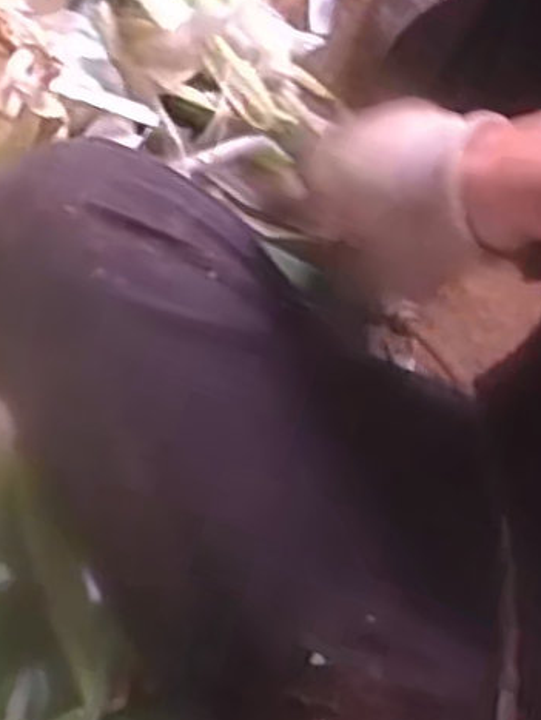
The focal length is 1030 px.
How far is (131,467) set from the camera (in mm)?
435

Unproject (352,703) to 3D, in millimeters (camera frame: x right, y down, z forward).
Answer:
(30, 127, 426)

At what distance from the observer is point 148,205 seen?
473 millimetres

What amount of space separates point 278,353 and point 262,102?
0.486 m

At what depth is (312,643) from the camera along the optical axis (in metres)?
0.428

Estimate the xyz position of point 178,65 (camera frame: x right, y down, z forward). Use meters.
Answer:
(-0.077, -0.245, 0.827)

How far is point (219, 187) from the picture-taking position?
2.817 feet

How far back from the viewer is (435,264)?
0.456 meters

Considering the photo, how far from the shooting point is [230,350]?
0.452 metres

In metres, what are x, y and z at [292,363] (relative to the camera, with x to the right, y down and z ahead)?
(0.009, 0.000, 0.465)

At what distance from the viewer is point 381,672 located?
0.428m

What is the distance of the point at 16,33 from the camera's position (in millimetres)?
692

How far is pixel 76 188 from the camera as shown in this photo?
1.475 ft
